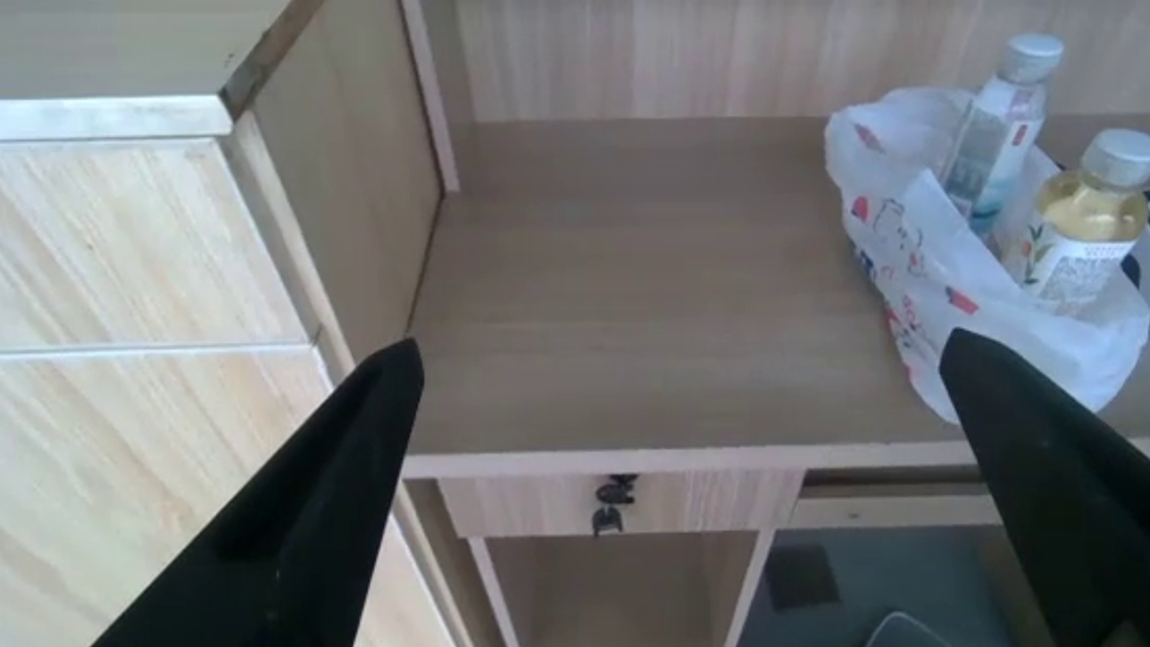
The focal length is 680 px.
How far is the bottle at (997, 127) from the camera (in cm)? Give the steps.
True span ≈ 5.4 cm
Endpoints: (965, 112), (1031, 143)
Span in pixels = √((1031 − 965)² + (143 − 112)²) = 73 px
Depth = focal length × true span / span in pixels = 680 × 5.4 / 73 = 50.3 cm
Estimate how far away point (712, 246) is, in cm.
63.2
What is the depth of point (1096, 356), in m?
0.41
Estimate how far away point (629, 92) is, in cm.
74.8
